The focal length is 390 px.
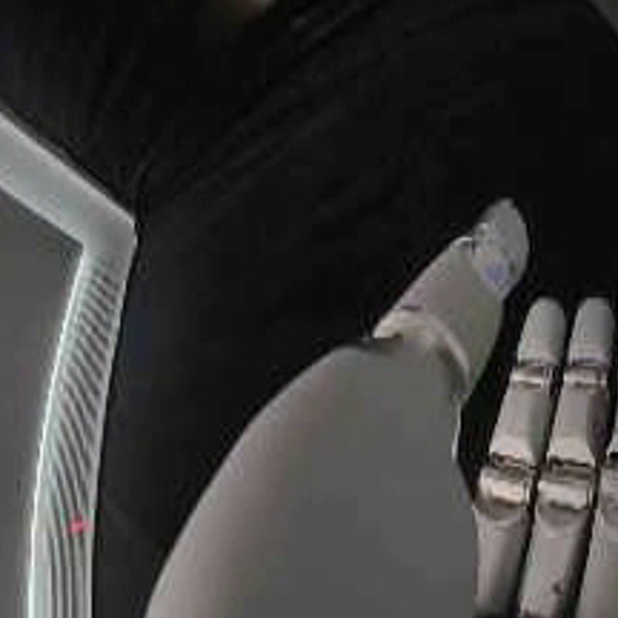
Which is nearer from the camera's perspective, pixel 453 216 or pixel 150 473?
pixel 453 216

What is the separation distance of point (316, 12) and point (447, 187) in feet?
2.452

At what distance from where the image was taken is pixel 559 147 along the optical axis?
2.052 ft

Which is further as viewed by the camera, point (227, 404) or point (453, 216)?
point (227, 404)

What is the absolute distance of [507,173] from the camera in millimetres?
682

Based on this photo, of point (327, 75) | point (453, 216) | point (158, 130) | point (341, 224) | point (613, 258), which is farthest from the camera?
point (158, 130)

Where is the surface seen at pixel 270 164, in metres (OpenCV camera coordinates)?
(-0.130, -0.359, 1.230)

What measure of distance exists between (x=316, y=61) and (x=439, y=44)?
471mm

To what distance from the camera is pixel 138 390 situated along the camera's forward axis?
142.5 centimetres

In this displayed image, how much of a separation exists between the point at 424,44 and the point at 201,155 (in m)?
0.988

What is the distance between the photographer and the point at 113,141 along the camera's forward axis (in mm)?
1634

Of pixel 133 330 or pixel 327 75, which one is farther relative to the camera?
pixel 133 330

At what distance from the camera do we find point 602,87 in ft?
1.969

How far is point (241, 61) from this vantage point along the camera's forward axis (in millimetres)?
1327

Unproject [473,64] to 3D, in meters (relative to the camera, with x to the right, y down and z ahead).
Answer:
(0.355, -0.485, 0.828)

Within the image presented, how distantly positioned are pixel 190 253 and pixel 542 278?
1.171 meters

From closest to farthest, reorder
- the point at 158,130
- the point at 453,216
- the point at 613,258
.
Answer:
the point at 613,258, the point at 453,216, the point at 158,130

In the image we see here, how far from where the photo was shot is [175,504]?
108.6cm

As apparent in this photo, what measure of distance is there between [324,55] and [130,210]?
115.7 centimetres

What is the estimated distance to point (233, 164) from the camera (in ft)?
4.587

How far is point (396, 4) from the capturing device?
1107 millimetres

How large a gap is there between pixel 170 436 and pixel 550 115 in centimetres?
122.1

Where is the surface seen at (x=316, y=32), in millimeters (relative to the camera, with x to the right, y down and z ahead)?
(-17, -725, 1217)
